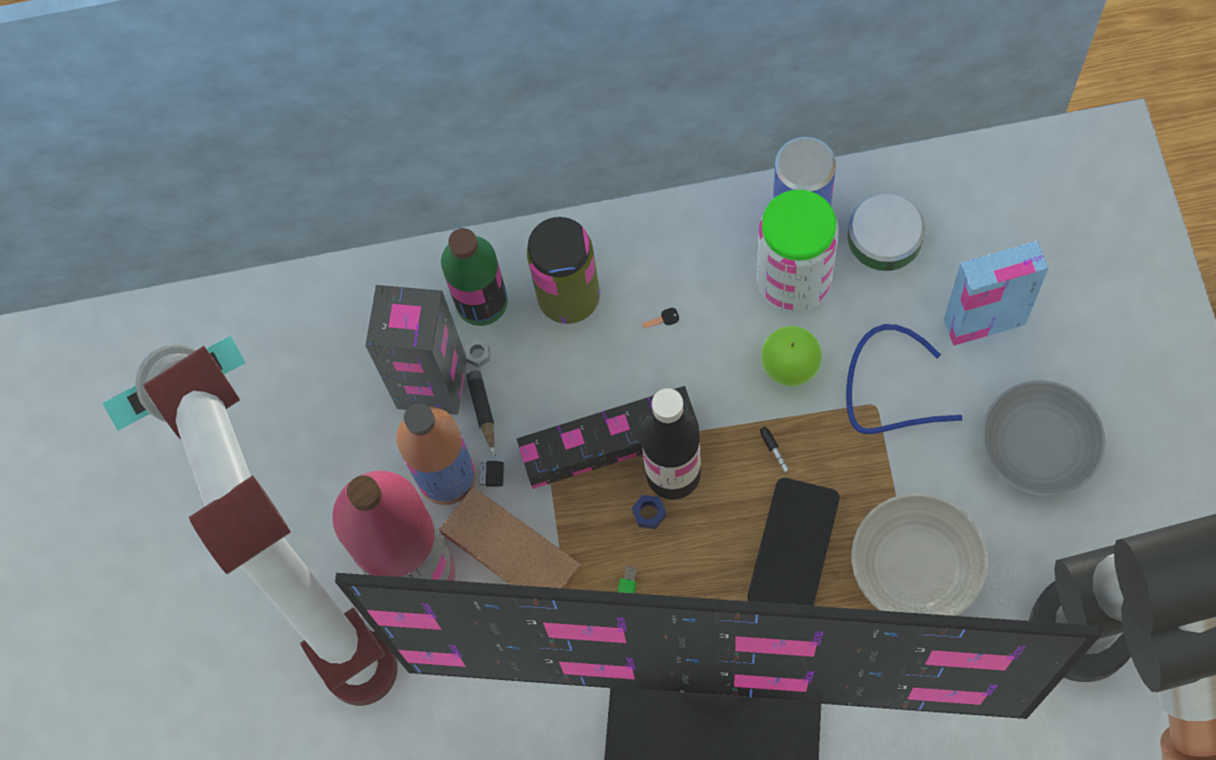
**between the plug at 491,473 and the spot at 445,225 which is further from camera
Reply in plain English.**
Between the plug at 491,473 and the spot at 445,225, the more distant from the lens is the spot at 445,225.

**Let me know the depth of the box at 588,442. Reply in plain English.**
The camera is separated from the box at 588,442 by 6.6 feet.

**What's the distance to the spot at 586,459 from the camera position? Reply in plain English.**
The spot at 586,459 is at a depth of 6.5 feet.

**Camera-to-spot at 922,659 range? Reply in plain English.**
The camera sees the spot at 922,659 at a depth of 5.2 feet.

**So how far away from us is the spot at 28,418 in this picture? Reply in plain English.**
Looking through the camera, the spot at 28,418 is about 6.9 feet away.

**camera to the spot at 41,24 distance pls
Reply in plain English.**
The spot at 41,24 lies at roughly 6.2 feet from the camera.

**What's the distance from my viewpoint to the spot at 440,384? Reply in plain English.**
The estimated depth of the spot at 440,384 from the camera is 6.5 feet.

